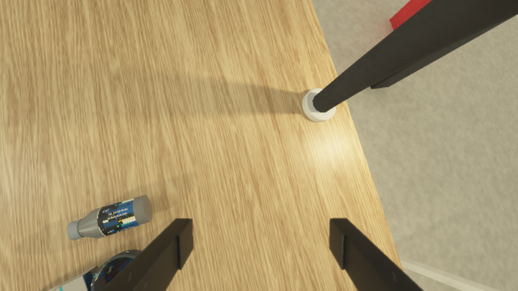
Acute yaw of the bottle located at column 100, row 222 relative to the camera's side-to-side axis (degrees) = 17
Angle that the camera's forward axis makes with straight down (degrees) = 19
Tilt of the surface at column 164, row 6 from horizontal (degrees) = 0
